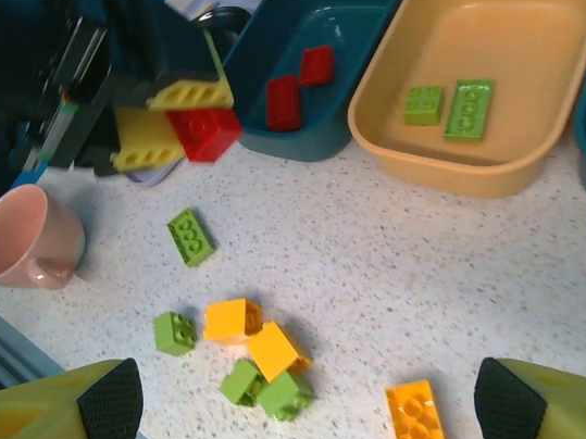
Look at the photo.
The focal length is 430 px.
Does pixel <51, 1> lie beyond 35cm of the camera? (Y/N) N.
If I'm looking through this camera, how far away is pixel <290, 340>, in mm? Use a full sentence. In camera coordinates, pixel <290, 340> has a depth of 340mm.
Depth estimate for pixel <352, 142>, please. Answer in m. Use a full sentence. Along the camera's viewing axis, pixel <352, 142> is 0.433m out.
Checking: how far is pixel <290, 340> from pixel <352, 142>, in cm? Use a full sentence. Measured point to point, pixel <290, 340> and pixel <352, 142> are 20.8cm apart.
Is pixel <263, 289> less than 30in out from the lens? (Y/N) Y.
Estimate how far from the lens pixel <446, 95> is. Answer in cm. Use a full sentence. From where the picture was taken, pixel <446, 95> is about 40.8cm away.
